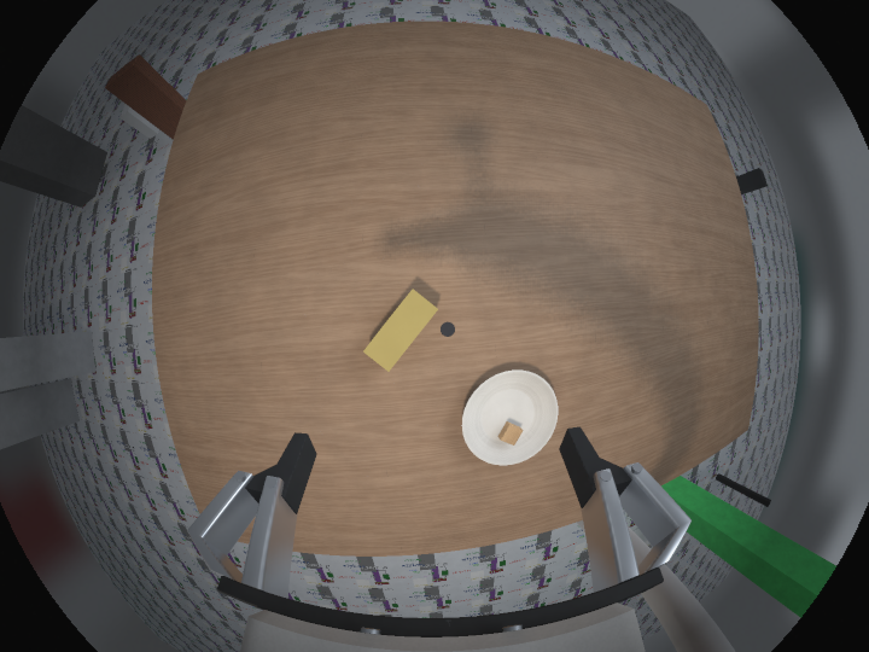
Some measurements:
> What's the lateral misalignment of the block seen at (400, 330) relative to the jaws?
Left: 1.8 in.
> What's the lateral misalignment of the block seen at (509, 434) relative to the jaws?
Right: 4.7 in.
> What's the lateral misalignment of point (293, 243) relative to the jaws?
Left: 8.7 in.
> What's the lateral misalignment of the plate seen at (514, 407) relative to the jaws?
Right: 5.1 in.
> What's the lateral misalignment of the coin relative to the jaws?
Right: 0.8 in.
